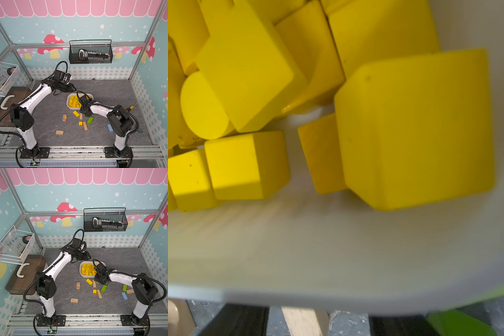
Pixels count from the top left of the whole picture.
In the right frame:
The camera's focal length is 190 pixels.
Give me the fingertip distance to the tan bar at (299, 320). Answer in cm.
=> About 5.7 cm.
